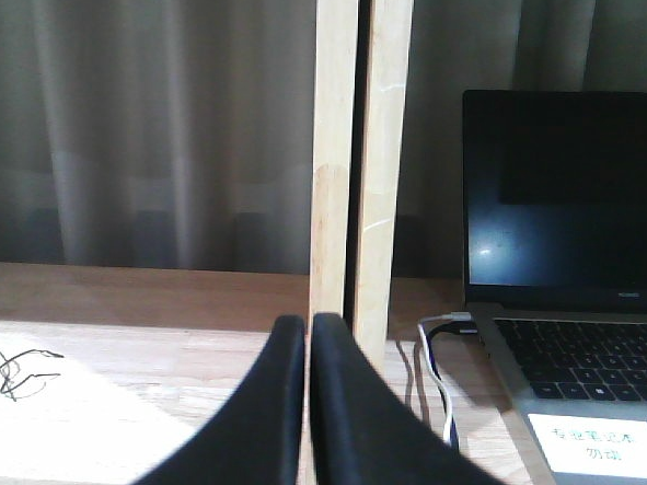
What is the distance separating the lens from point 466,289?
52.8cm

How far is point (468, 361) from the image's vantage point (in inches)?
17.98

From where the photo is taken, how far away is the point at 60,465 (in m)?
0.333

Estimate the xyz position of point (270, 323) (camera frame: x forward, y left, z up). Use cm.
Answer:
(49.7, 4.9, -7.5)

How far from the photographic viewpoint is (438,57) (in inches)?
23.44

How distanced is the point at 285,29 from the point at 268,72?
0.167 feet

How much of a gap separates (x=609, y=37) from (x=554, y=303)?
30.4 cm

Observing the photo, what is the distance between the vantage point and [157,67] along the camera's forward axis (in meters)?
0.607

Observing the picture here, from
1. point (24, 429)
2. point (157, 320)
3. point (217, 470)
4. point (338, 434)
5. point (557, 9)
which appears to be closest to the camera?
point (217, 470)

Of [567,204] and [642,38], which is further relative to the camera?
[642,38]

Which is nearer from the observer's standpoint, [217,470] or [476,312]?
[217,470]

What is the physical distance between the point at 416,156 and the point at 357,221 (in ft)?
1.236

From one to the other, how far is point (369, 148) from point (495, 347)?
0.882 feet

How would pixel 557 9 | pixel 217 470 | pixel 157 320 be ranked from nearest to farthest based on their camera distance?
pixel 217 470 < pixel 157 320 < pixel 557 9

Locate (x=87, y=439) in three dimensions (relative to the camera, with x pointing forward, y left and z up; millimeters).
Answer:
(353, 153, -127)

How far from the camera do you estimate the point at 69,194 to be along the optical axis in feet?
2.213

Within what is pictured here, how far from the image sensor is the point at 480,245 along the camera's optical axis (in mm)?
529

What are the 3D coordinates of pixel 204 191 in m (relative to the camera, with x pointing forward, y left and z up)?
(0.662, 0.148, 0.064)

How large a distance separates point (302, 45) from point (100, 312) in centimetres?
35.3

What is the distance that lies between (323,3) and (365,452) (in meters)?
0.205

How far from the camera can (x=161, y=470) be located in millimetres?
64

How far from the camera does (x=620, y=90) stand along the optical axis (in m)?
0.610

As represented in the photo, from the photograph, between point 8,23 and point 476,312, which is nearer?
point 476,312
